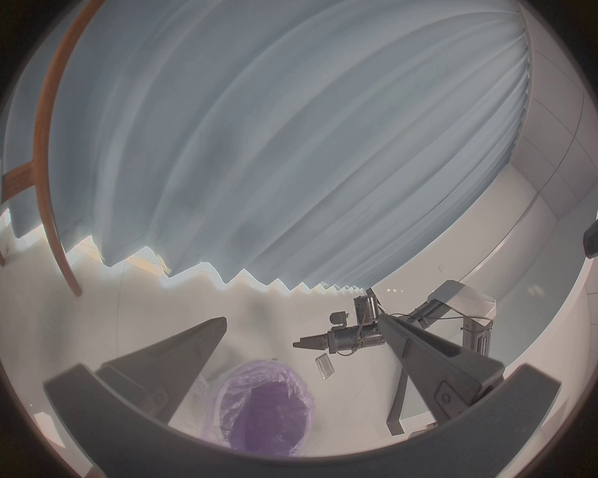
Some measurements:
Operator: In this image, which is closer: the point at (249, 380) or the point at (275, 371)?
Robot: point at (249, 380)
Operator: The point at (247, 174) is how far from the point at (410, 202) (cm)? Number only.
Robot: 68.2
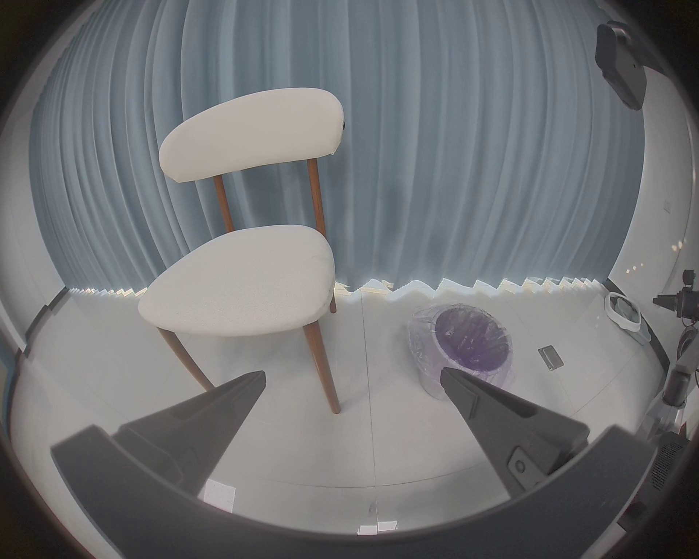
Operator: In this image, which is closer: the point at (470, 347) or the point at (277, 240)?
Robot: point at (277, 240)
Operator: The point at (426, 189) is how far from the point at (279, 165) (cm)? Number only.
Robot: 55.6
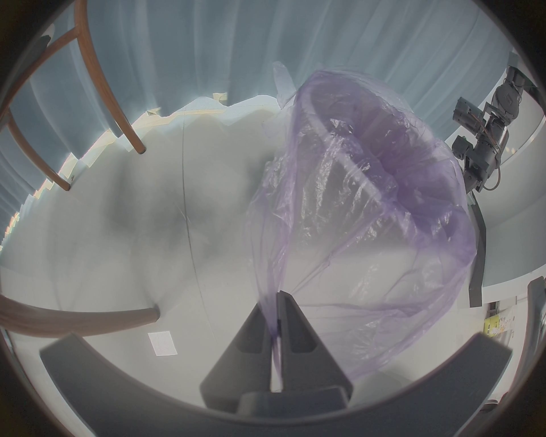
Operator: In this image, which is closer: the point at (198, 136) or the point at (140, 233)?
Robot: point at (140, 233)
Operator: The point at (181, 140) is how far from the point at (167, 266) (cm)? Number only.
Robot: 34.5
